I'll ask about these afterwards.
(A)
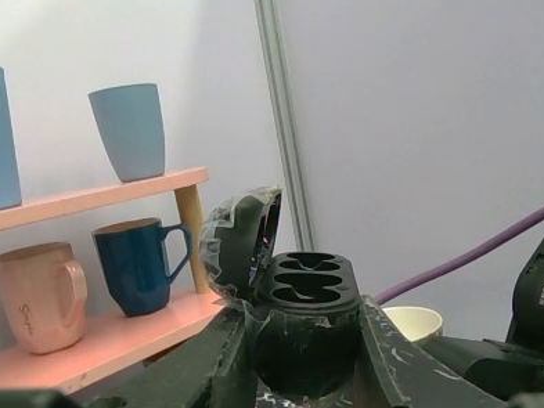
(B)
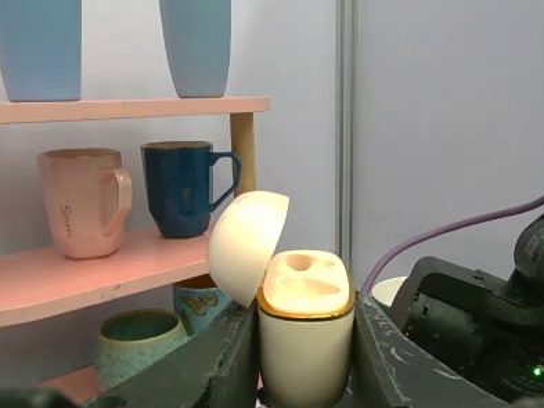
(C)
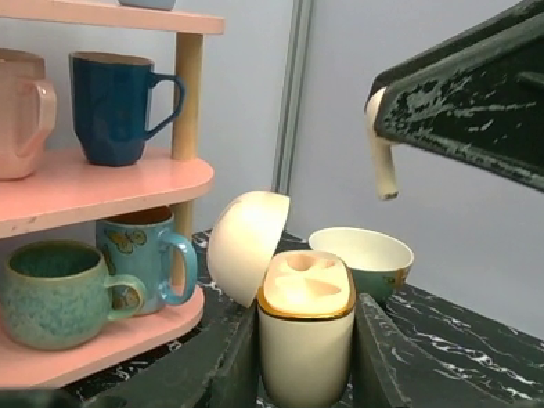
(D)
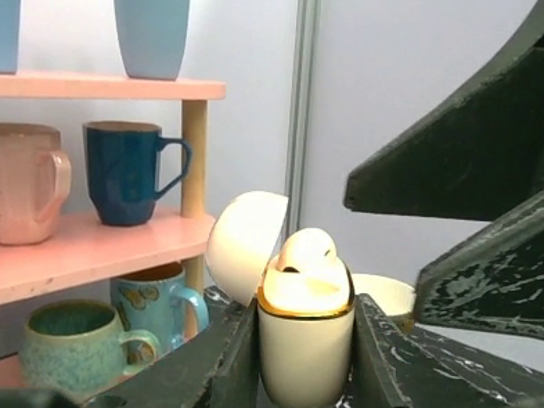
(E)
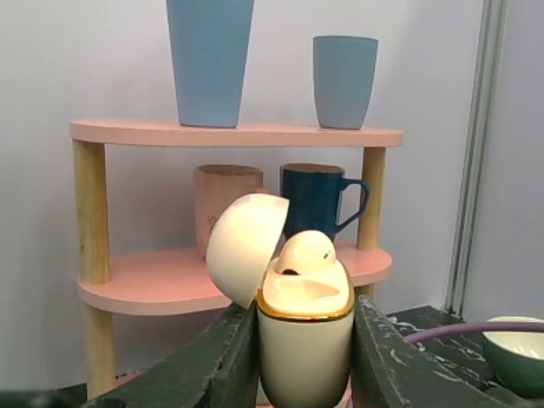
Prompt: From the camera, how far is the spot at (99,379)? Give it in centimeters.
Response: 59.3 cm

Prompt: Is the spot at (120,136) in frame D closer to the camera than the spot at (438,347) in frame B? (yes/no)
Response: no

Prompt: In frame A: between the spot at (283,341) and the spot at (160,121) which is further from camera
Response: the spot at (160,121)

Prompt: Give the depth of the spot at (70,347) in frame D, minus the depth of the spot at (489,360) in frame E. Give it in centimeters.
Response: -22.3 cm

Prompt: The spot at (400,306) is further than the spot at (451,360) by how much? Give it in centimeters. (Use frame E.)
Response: 20.8 cm

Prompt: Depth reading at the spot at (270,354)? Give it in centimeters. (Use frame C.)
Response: 11.7 cm

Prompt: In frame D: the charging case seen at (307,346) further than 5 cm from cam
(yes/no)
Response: yes

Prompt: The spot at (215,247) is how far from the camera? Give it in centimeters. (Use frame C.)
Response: 11.9 cm

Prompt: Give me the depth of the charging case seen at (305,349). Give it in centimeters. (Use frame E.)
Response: 11.3 cm

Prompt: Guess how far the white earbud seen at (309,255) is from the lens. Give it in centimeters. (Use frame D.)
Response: 12.2 cm

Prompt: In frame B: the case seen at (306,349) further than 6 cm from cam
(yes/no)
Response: yes

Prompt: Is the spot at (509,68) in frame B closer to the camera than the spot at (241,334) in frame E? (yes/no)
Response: no

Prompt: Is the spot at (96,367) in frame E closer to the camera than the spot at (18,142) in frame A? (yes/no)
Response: yes

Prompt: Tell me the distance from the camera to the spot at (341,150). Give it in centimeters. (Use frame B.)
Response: 106.1 cm

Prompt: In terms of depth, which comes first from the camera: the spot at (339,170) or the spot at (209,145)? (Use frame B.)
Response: the spot at (209,145)

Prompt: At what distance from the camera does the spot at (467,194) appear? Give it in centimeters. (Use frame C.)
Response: 82.9 cm

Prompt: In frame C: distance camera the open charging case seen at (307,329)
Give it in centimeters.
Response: 11.2 cm

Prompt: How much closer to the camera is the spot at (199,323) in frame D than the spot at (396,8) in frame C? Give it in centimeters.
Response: 25.5 cm

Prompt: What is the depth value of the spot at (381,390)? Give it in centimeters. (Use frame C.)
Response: 8.0 cm

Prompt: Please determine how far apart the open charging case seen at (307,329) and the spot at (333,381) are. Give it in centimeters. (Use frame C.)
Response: 1.4 cm

